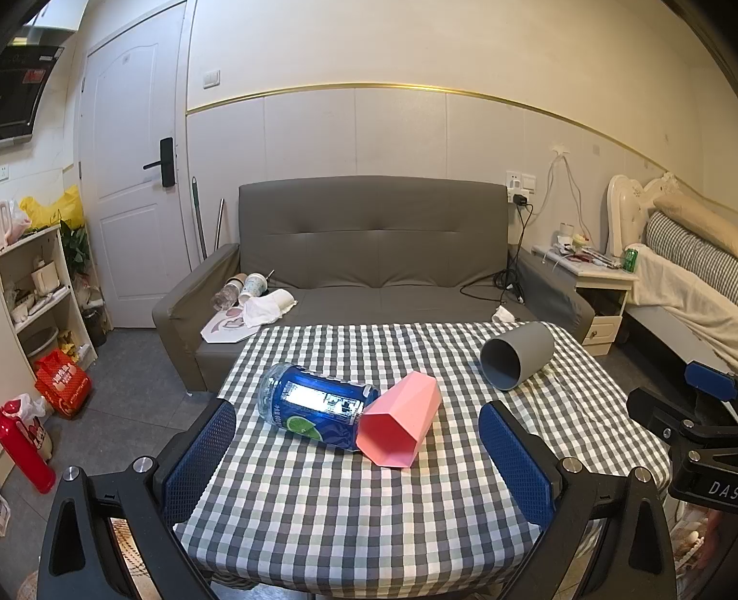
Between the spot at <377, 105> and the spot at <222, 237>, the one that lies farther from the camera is the spot at <222, 237>.
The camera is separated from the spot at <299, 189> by 44 inches.
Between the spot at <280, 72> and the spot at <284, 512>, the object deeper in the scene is the spot at <280, 72>.
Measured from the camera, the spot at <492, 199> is 45 inches away.
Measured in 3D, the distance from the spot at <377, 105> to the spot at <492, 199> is 25 inches.
